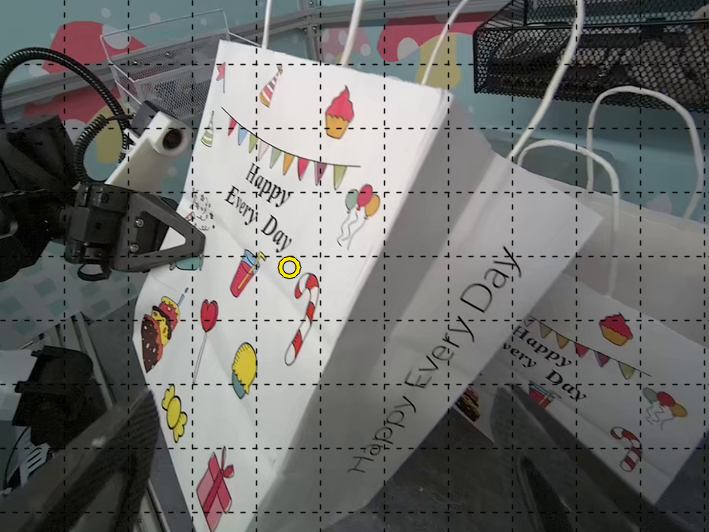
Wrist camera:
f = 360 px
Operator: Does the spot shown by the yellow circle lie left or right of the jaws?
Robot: Left.
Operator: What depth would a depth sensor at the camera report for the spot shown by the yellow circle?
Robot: Around 20.7 centimetres.
